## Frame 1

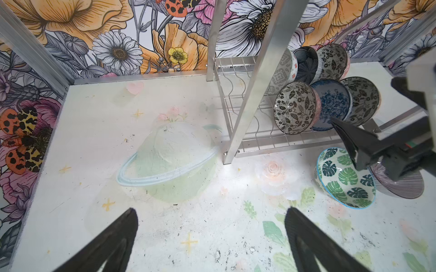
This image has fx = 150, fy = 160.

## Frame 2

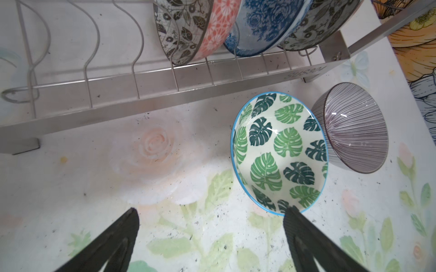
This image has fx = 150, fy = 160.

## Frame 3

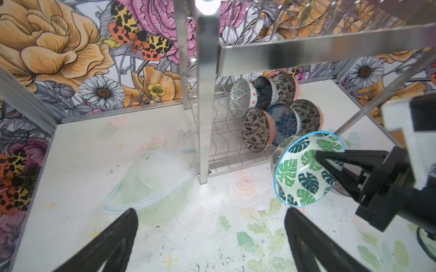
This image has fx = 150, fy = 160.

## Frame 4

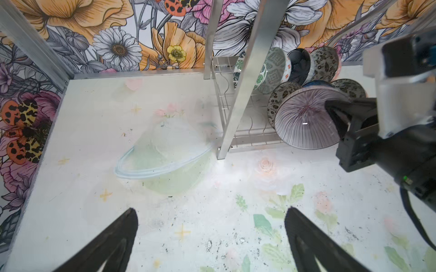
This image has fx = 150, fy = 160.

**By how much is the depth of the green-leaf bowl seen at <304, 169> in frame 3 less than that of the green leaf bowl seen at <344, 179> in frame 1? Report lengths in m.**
0.086m.

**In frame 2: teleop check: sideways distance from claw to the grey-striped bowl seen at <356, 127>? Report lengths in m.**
Right 0.220m.

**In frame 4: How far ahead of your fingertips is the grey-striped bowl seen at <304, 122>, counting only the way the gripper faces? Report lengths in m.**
0.199m.

